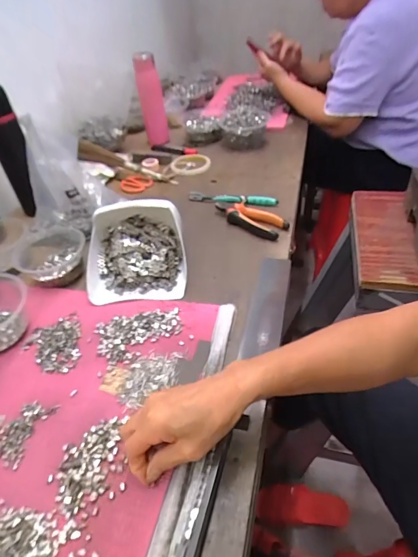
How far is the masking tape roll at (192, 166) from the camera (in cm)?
91.0
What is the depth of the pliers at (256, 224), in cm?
68.7
